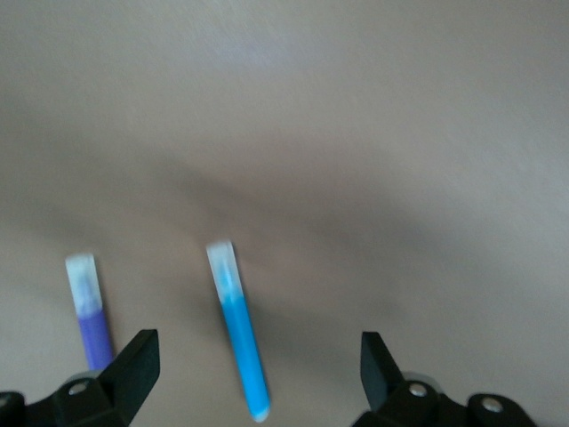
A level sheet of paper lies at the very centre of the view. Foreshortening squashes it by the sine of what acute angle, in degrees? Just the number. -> 71
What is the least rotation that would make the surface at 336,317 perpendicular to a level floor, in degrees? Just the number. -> 90
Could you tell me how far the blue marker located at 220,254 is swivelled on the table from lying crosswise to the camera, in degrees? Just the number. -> 79
